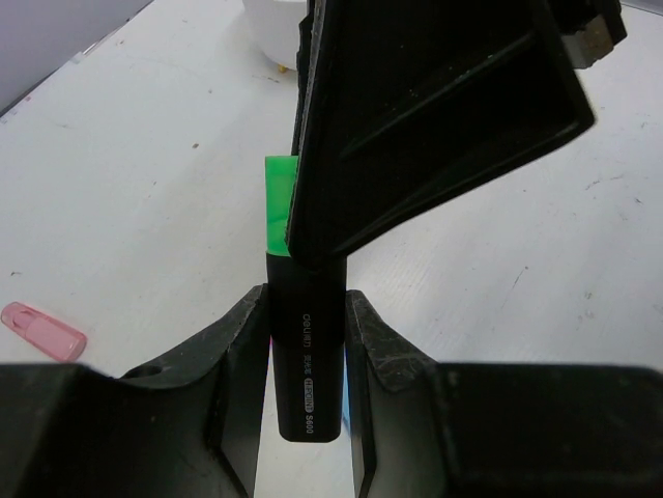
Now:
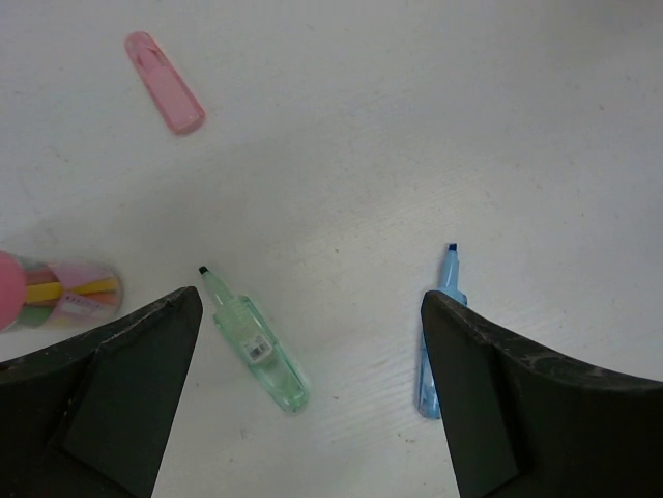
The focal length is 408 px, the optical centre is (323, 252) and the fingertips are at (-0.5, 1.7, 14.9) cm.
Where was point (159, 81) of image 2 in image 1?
[36, 331]
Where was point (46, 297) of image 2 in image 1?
out of view
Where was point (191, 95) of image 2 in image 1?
[68, 328]
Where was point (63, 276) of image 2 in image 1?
out of view
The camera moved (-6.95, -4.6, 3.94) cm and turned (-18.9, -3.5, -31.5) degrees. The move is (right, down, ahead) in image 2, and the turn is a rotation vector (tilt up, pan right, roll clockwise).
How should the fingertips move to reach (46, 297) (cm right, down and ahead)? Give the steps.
Match in image 1: out of view, so can't triangulate
Depth by eye ≈ 20.9 cm
Right of the camera ≈ -14.4 cm
Down from the camera ≈ 2.3 cm
Offset = (right, down, depth) − fingertips = (-14.4, 2.3, 20.9) − (-0.5, 1.7, 14.9) = (-13.9, 0.6, 6.0) cm
Would closing now pinch that exact spot? no
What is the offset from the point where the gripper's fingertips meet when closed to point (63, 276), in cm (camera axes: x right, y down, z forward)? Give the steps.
Match in image 1: out of view, so can't triangulate
Depth by eye ≈ 22.6 cm
Right of the camera ≈ -14.6 cm
Down from the camera ≈ 1.3 cm
Offset = (right, down, depth) − fingertips = (-14.6, 1.3, 22.6) − (-0.5, 1.7, 14.9) = (-14.1, -0.4, 7.7) cm
Would closing now pinch that exact spot? no
